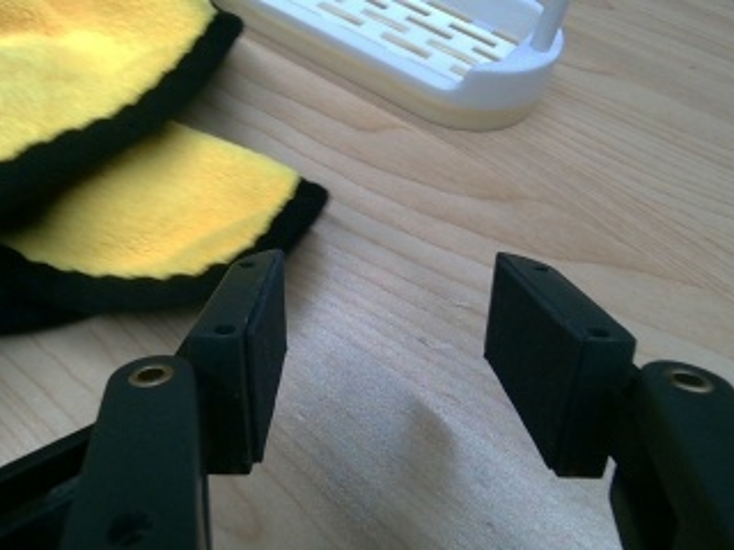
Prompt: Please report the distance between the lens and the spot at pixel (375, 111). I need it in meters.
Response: Roughly 0.186 m

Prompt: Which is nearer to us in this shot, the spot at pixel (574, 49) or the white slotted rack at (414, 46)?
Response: The white slotted rack at (414, 46)

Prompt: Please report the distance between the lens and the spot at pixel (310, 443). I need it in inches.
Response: Roughly 4.5 in

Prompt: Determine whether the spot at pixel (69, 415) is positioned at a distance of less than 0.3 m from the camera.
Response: Yes

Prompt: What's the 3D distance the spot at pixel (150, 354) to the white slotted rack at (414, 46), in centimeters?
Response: Roughly 14.7 cm

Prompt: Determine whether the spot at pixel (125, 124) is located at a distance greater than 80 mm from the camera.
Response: Yes

